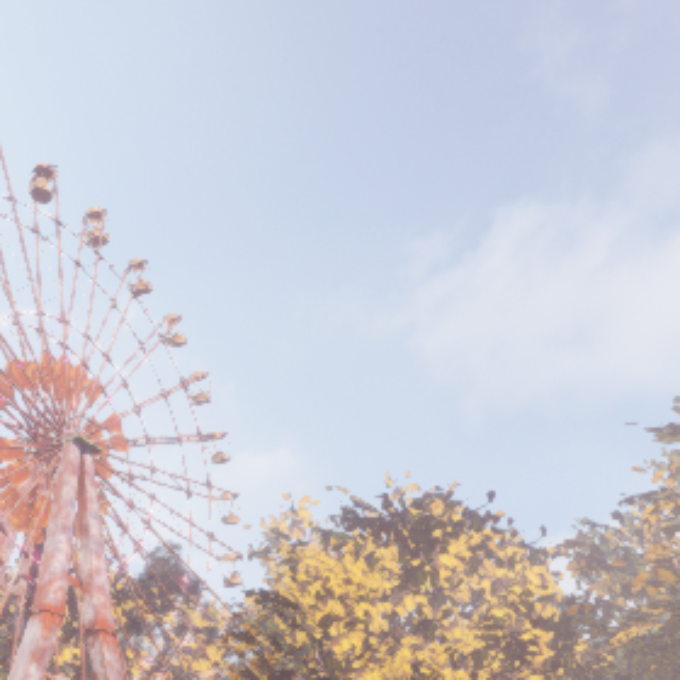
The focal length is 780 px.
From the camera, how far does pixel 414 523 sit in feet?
193

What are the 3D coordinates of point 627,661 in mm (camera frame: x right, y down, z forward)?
(26461, 30618, 71780)

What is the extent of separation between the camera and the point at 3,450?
42.4 m

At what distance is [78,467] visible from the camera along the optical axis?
150 feet

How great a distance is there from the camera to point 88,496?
4542 centimetres

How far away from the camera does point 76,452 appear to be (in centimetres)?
4608

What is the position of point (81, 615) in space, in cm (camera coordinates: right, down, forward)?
(-1557, 1675, 4316)

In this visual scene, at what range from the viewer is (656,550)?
75477mm

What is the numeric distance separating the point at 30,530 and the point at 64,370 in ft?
36.2

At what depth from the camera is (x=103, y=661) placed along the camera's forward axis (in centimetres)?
4026

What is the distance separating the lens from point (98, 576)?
140ft

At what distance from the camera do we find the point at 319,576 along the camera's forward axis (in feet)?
139

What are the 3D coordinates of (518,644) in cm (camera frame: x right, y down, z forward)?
(1283, 2275, 5568)
